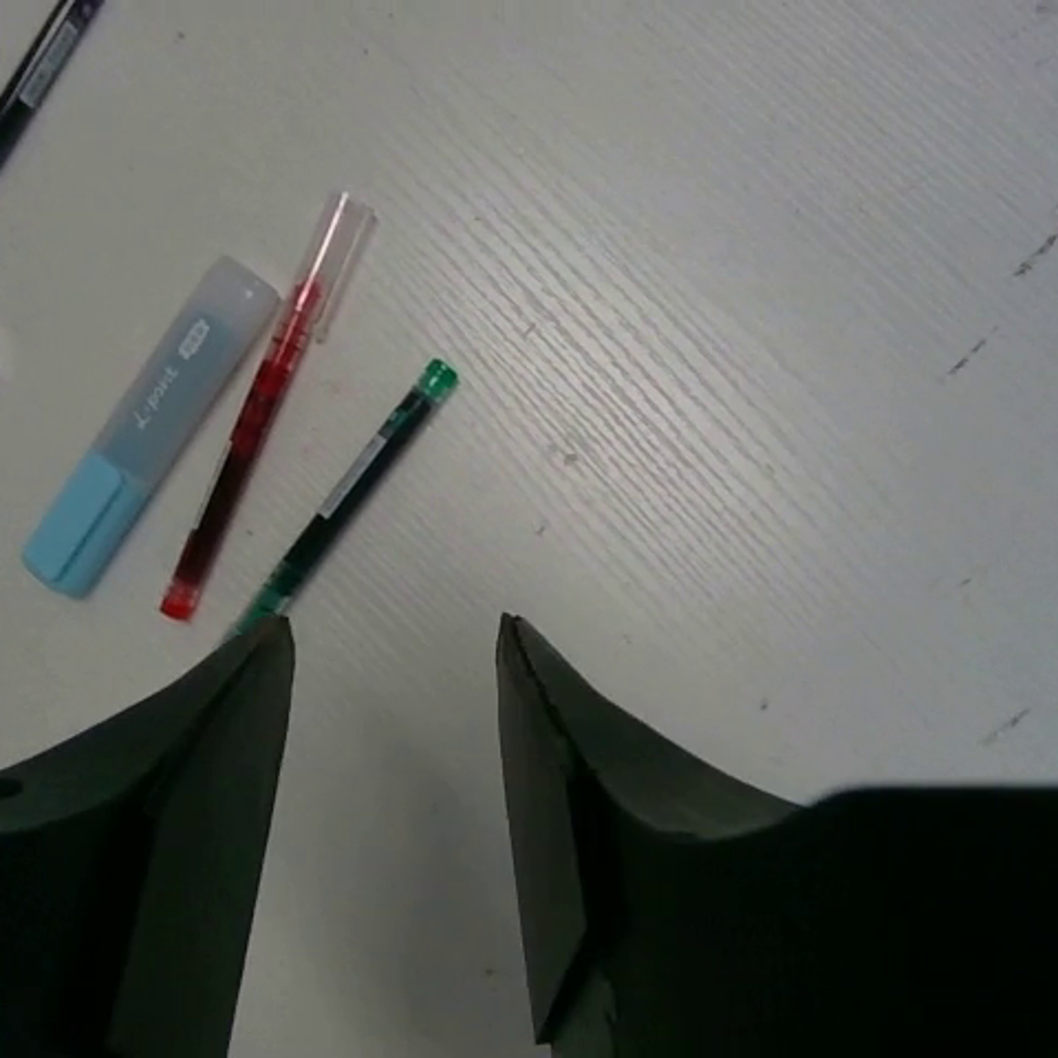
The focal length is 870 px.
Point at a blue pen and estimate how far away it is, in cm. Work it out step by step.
Position in the image: (225, 314)
Endpoints: (46, 584), (252, 274)
Apparent size = sqrt((252 - 46)^2 + (584 - 274)^2) = 372 px
Actual size: about 11.6 cm
Depth = focal length * actual size / apparent size = 870 * 11.6 / 372 = 27.1 cm
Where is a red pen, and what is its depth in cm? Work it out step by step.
Position in the image: (344, 230)
Endpoints: (180, 619), (356, 202)
Apparent size = sqrt((356 - 180)^2 + (619 - 202)^2) = 453 px
Actual size: about 14.1 cm
Depth = focal length * actual size / apparent size = 870 * 14.1 / 453 = 27.1 cm
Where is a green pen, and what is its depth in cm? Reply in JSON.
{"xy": [437, 384], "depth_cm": 26.0}
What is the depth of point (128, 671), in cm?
27.8
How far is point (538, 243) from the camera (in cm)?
26.1
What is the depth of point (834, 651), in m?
0.247
